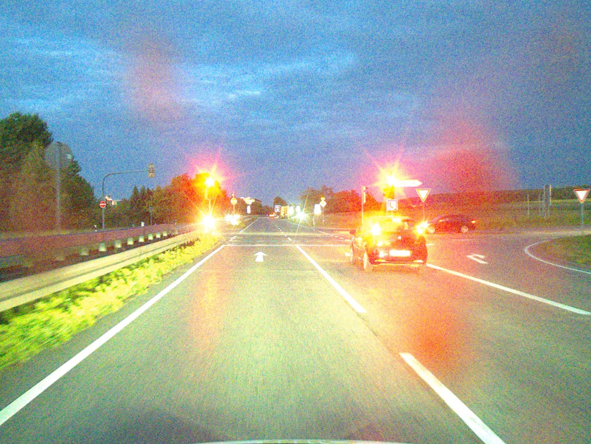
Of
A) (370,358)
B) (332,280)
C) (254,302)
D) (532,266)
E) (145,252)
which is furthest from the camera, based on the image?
(532,266)

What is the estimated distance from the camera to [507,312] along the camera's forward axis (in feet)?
31.5

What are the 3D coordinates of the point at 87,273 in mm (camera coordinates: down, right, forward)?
(813, -3421, 9733)

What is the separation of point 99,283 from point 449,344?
20.9 feet

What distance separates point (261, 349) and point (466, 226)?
1721 inches

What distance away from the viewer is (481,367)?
19.9 feet

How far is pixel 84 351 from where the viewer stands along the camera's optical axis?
6.47m

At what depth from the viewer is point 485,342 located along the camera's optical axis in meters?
7.26

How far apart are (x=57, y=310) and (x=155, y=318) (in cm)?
159

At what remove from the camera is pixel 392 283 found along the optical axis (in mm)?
13341

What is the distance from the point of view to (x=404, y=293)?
38.4ft

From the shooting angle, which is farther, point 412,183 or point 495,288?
point 412,183

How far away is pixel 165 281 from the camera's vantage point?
13.6 meters

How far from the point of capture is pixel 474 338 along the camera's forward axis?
7.50m

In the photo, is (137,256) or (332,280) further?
(332,280)

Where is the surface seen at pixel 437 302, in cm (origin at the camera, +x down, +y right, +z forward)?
(135, 251, 1062)

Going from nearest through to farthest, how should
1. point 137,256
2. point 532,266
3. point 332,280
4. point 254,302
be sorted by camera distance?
point 254,302 < point 137,256 < point 332,280 < point 532,266

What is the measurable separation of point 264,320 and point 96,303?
245cm

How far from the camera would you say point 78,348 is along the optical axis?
6673 millimetres

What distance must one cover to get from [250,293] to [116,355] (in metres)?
5.25

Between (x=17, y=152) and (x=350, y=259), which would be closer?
(x=350, y=259)

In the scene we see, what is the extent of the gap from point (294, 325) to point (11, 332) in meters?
3.71

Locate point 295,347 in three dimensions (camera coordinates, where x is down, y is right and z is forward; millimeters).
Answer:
(1380, -1, 6912)
